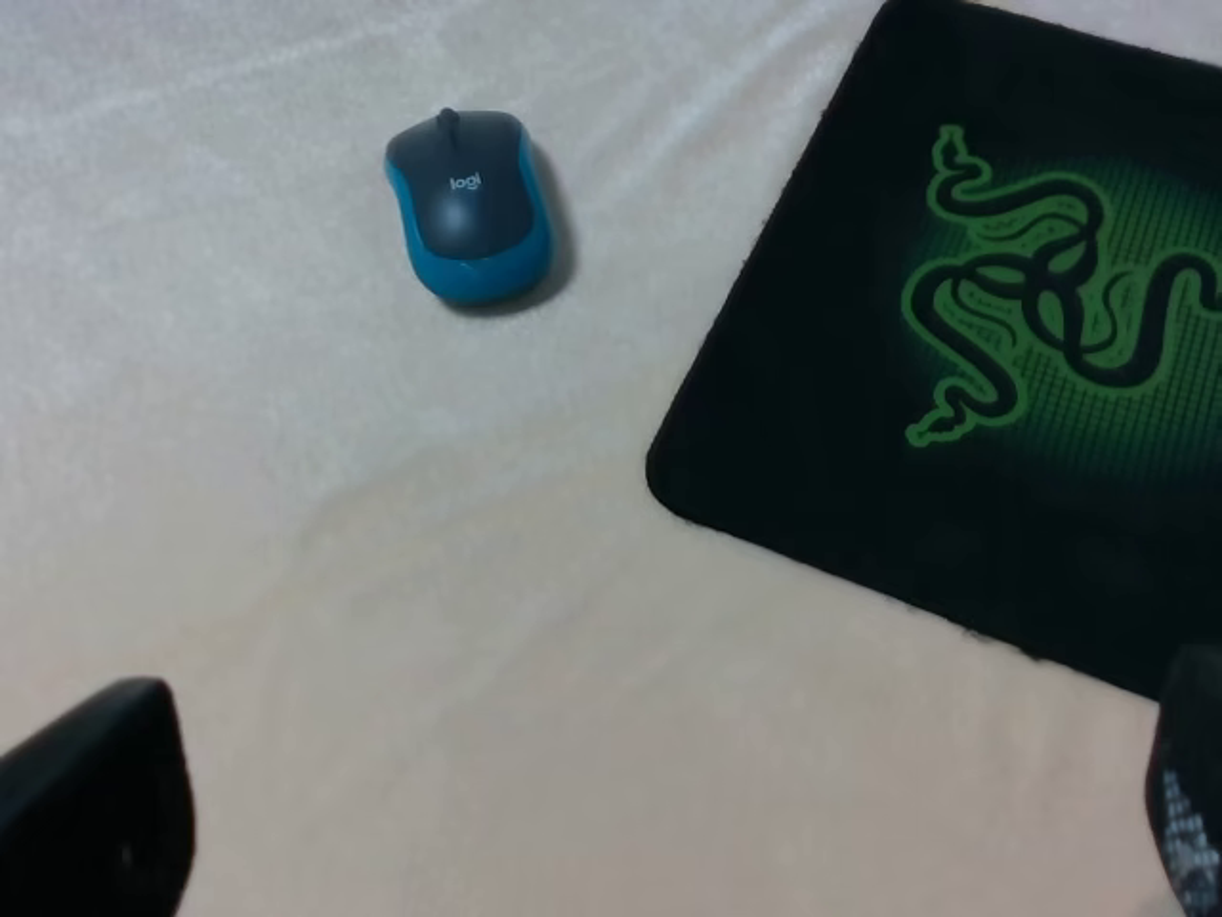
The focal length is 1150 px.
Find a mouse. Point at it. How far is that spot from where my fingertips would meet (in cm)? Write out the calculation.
Where the fingertips would meet: pixel (652, 747), depth: about 12.4 cm
Mouse: pixel (461, 170), depth: about 41.8 cm
Ahead = object depth - fingertip depth = 41.8 - 12.4 = 29.4 cm
Right of the fingertips: about -6.1 cm
Down from the fingertips: about -13.6 cm
Total distance = sqrt(ahead^2 + right^2 + down^2) = sqrt(29.4^2 + (-6.1)^2 + (-13.6)^2) = 33.0 cm
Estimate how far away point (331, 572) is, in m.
0.38
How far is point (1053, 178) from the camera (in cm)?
44.6
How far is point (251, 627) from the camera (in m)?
0.37
